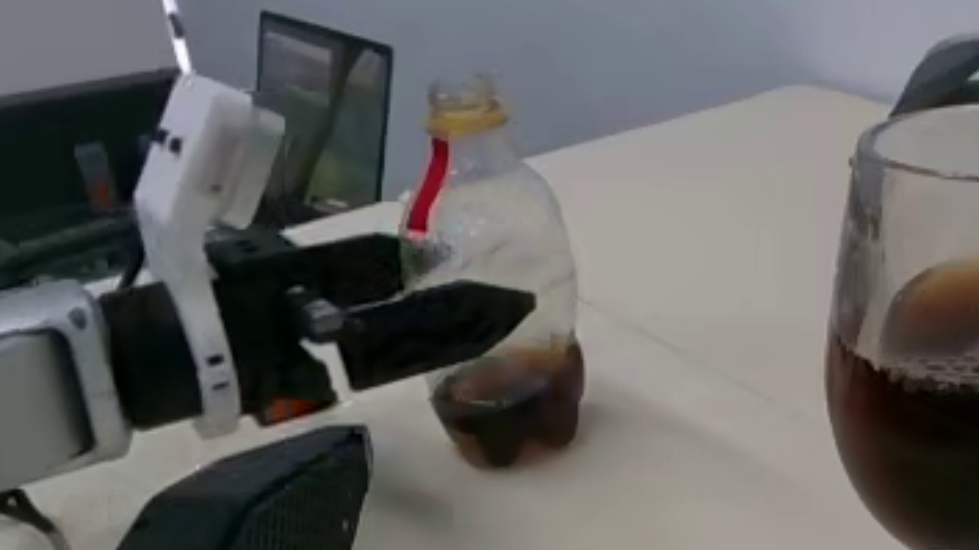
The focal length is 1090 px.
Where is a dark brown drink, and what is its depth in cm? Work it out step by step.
Location: (507, 410)
Edges: (443, 424), (582, 389)
Apparent size = sqrt((582 - 443)**2 + (424 - 389)**2) = 143 px
Real size ~ 5.7 cm
Distance = focal length * real size / apparent size = 1090 * 5.7 / 143 = 43.4 cm
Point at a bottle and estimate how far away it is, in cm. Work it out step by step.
Location: (482, 216)
Edges: (451, 86), (529, 460)
Apparent size = sqrt((529 - 451)**2 + (460 - 86)**2) = 382 px
Real size ~ 14.8 cm
Distance = focal length * real size / apparent size = 1090 * 14.8 / 382 = 42.2 cm
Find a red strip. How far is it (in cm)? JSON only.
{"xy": [427, 197], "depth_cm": 40.4}
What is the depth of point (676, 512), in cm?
39.9
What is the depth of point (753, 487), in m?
0.409
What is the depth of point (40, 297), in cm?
34.5
